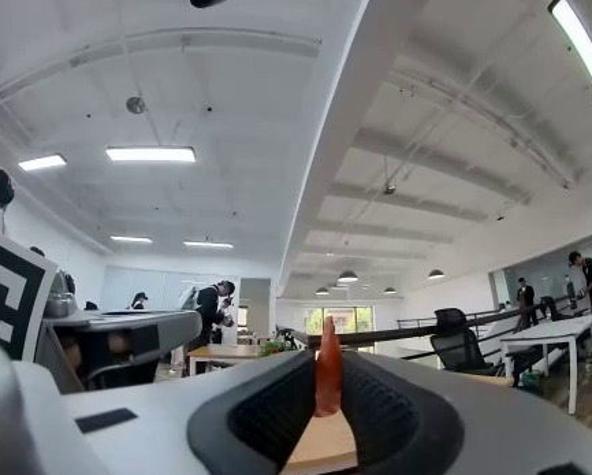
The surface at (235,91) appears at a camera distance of 233.1 centimeters.
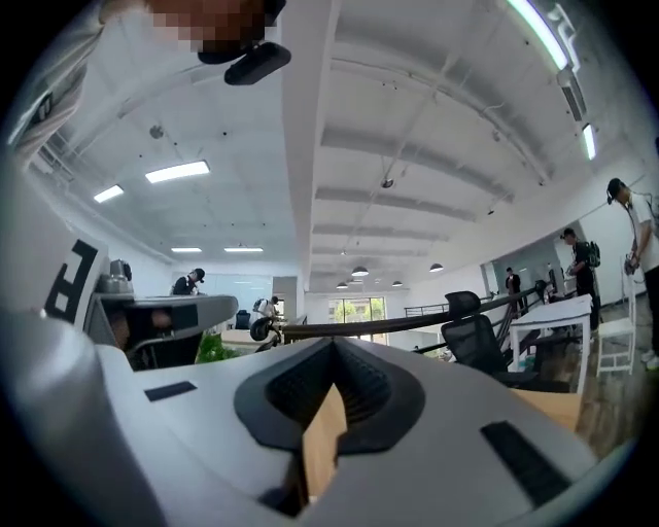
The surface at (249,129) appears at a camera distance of 181.6 centimeters.
